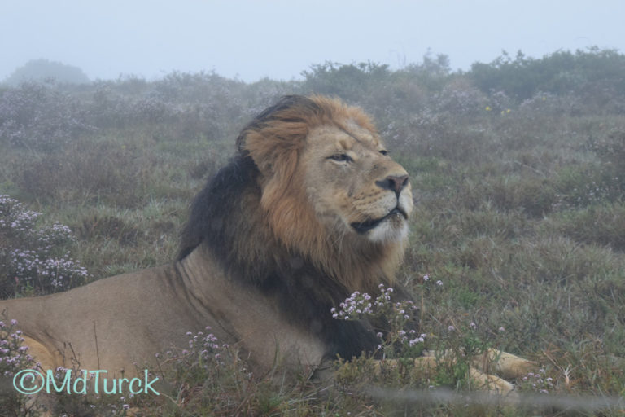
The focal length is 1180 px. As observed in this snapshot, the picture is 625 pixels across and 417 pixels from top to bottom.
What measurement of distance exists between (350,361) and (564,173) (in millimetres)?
7961

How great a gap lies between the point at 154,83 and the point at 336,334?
115ft

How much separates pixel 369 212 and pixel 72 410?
1822 millimetres

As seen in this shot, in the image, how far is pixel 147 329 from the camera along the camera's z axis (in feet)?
20.1

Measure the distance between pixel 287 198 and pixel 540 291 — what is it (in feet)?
9.62

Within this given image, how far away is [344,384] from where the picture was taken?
5148mm

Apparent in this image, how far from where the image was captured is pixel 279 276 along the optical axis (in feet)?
19.8

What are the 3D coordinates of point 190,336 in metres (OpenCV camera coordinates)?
(-0.64, 0.67, 6.15)

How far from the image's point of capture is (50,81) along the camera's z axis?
37406mm

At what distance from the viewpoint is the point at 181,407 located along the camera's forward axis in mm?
4730

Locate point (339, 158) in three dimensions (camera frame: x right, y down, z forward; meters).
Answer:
(0.15, -0.27, 6.39)

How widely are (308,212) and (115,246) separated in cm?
482

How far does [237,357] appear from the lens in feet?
16.9

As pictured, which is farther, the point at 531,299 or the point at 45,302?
the point at 531,299

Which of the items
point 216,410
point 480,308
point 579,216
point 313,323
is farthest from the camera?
point 579,216

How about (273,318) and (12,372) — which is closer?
(12,372)

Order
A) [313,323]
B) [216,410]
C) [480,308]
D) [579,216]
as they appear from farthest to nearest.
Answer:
1. [579,216]
2. [480,308]
3. [313,323]
4. [216,410]

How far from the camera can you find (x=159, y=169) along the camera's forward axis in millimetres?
16047

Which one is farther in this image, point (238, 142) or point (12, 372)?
point (238, 142)

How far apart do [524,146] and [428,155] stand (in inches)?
62.4

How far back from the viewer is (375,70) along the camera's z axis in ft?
104

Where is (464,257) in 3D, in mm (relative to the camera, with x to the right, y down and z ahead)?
(1287, 418, 9969)

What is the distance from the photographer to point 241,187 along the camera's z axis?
6.41 m
